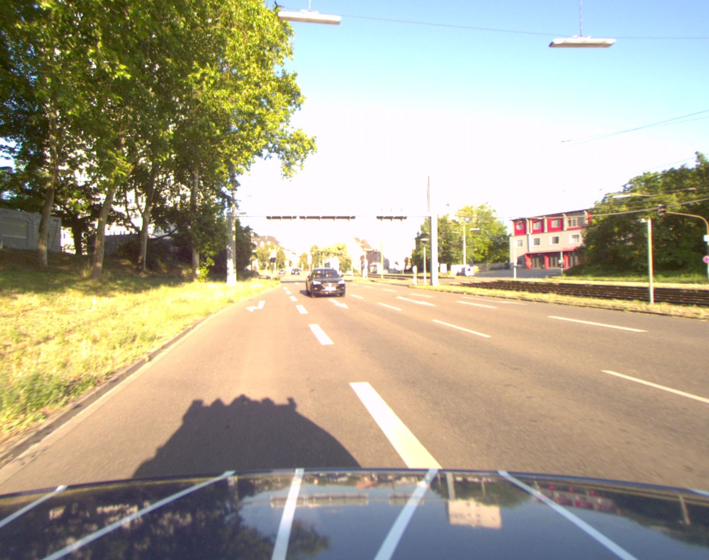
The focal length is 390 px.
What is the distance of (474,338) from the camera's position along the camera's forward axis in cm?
960

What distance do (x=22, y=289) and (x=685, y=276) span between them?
2068 inches

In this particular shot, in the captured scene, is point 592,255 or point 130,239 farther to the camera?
point 592,255

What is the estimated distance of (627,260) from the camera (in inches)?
2167

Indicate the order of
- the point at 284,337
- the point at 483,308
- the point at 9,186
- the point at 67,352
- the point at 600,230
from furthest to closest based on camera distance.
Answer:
the point at 600,230 > the point at 9,186 > the point at 483,308 > the point at 284,337 > the point at 67,352

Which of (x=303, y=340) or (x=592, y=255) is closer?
(x=303, y=340)

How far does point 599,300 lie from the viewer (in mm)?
19750

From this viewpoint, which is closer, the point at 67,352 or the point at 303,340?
the point at 67,352

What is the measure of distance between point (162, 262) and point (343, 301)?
25.3 m

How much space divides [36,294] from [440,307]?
48.1 ft

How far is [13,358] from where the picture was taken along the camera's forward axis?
6.19m

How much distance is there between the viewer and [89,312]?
1169 centimetres

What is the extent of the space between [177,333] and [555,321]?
10750 mm

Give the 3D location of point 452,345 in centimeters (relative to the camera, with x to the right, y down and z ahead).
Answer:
(197, 138, 883)

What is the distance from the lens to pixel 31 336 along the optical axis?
7.99m

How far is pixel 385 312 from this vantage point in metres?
14.9

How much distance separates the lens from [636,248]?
5144 centimetres

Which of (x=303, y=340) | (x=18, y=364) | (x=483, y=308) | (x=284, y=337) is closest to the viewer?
(x=18, y=364)

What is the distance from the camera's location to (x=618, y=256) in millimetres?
55260

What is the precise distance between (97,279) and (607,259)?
186ft

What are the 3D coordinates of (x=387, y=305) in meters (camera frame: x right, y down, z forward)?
(1.25, 1.08, 17.61)

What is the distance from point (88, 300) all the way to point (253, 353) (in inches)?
376

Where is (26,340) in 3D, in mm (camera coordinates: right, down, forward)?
(-7134, 1303, 7621)
